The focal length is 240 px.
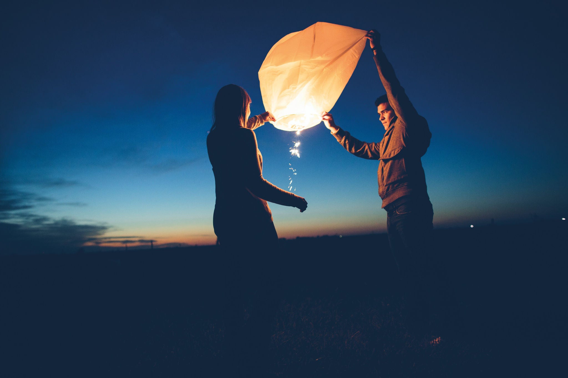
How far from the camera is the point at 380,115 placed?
2.83 m

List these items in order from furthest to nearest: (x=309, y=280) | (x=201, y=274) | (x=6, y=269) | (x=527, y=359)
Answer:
(x=6, y=269)
(x=201, y=274)
(x=309, y=280)
(x=527, y=359)

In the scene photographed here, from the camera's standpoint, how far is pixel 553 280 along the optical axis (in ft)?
13.9

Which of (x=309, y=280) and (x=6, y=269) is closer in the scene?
(x=309, y=280)

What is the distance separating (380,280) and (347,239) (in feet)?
71.2

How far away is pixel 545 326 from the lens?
2.60 meters

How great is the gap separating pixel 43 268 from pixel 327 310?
1163 centimetres

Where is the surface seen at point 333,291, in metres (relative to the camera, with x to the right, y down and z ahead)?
(0.85, 1.75, 4.19)

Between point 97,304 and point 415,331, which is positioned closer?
point 415,331

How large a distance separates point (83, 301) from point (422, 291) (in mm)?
5179

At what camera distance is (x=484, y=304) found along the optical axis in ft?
10.8

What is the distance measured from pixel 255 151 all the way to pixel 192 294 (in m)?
3.76

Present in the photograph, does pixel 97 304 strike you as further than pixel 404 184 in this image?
Yes

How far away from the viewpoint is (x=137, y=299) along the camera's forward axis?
4211 millimetres

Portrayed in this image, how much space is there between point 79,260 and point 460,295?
16.6 metres

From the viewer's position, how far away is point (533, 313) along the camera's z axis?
2.94 m

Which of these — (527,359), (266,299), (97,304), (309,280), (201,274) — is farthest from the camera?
(201,274)

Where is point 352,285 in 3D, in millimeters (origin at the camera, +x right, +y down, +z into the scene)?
(1287, 1812, 4598)

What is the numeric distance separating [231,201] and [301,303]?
7.63 ft

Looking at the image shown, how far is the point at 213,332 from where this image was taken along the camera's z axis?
8.61 feet

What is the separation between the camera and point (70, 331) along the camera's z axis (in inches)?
115

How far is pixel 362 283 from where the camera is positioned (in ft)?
15.3

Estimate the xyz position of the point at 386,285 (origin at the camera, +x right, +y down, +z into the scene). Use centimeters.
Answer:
(183, 174, 438)
